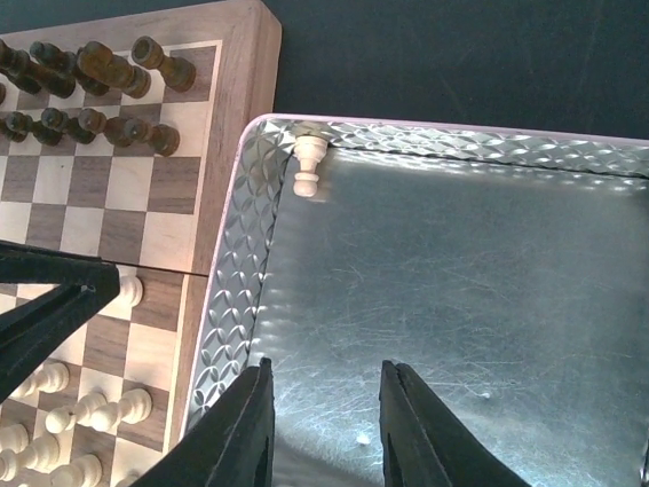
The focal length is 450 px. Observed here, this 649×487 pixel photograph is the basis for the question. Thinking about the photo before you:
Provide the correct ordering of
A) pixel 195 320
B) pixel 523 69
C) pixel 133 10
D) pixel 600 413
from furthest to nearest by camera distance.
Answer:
pixel 133 10, pixel 195 320, pixel 523 69, pixel 600 413

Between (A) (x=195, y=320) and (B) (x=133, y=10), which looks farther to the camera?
(B) (x=133, y=10)

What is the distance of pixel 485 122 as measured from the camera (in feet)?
0.65

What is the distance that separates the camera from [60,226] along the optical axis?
10.05 inches

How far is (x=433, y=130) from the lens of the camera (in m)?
0.16

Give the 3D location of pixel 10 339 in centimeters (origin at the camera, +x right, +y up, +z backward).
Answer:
(-12.5, -3.8, -17.5)

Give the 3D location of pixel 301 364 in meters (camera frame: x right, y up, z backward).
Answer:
(-0.011, -0.058, -0.217)

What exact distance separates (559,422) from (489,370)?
0.101 ft

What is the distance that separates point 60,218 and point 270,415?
0.733 ft

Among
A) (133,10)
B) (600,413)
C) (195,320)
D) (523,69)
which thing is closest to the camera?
(600,413)

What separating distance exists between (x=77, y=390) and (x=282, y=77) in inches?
8.00

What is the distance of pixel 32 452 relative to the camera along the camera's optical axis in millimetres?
233

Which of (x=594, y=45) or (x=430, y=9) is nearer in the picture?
(x=594, y=45)

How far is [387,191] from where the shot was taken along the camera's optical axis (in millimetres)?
210

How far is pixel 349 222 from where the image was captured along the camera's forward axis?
0.21 metres

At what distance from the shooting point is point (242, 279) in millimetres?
210

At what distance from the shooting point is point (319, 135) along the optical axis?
0.20 m

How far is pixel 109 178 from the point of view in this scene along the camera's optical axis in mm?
245

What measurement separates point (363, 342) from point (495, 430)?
6.4 cm

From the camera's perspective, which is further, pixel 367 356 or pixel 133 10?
pixel 133 10

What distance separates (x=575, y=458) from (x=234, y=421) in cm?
16.2

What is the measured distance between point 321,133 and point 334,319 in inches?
3.38

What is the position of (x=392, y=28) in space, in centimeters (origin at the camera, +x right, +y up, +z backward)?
(3.3, 10.6, -21.9)
